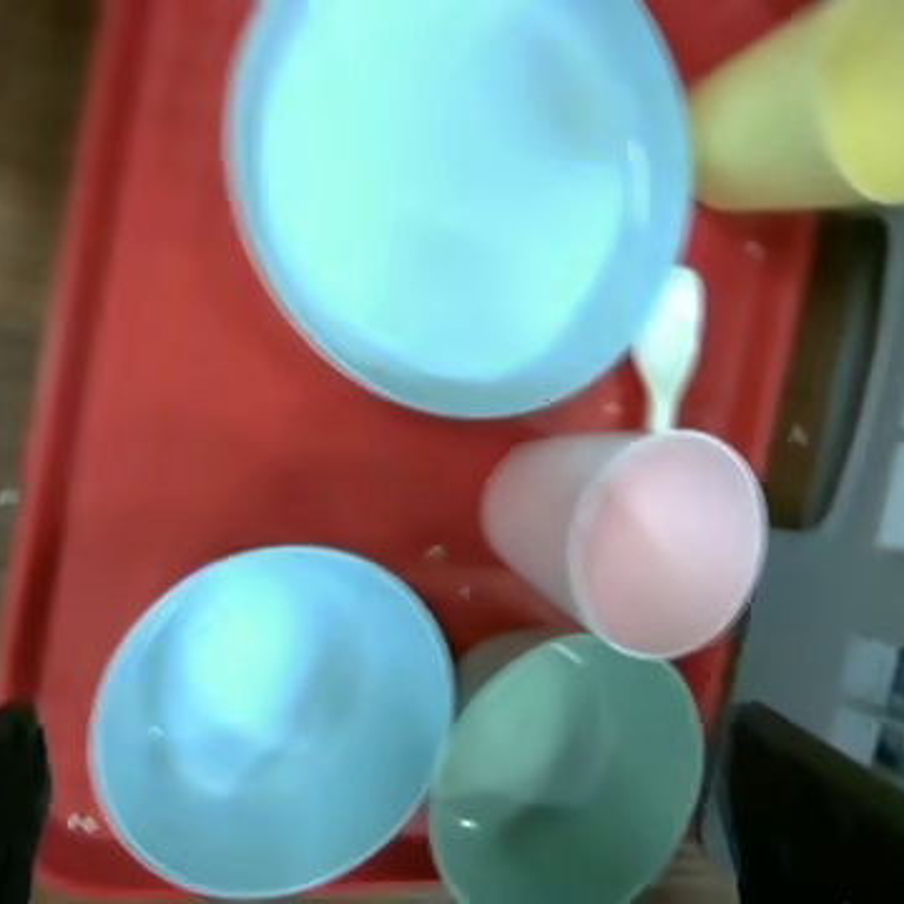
gripper pushed 20 inches where it points... still short of the red tray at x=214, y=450?
no
gripper pushed 10 inches where it points... still short of the pink cup?
no
Lateral offset direction of the pink cup relative to the TCP: left or right?
The lateral correction needed for the pink cup is to the right.
From the jaws, how far left or right is the red tray?
In the left-right direction, the red tray is displaced from the claw by 2.5 inches left.
